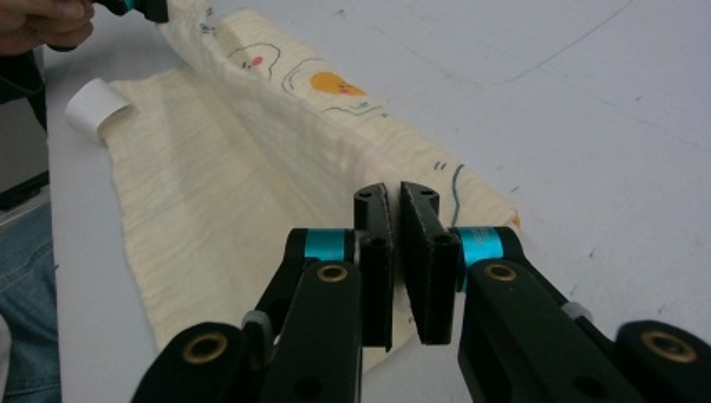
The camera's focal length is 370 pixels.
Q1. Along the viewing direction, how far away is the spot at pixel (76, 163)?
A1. 26.7 cm

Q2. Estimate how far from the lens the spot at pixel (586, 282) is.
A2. 14.2 cm

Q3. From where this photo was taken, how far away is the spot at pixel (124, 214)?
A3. 22.3 cm

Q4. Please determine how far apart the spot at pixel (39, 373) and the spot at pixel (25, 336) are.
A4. 3.9 cm

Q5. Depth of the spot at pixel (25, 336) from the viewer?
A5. 29.3 cm

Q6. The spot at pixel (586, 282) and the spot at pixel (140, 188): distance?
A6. 25.0 cm

